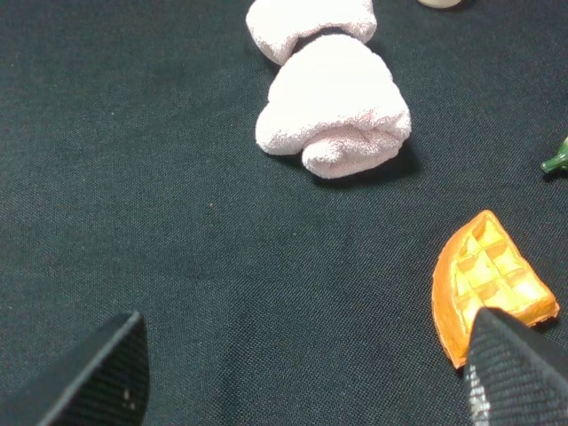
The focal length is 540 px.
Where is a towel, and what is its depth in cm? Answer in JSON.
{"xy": [335, 108], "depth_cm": 36.1}
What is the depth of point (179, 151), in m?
0.419
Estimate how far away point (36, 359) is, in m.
0.337
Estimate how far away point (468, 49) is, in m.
0.469
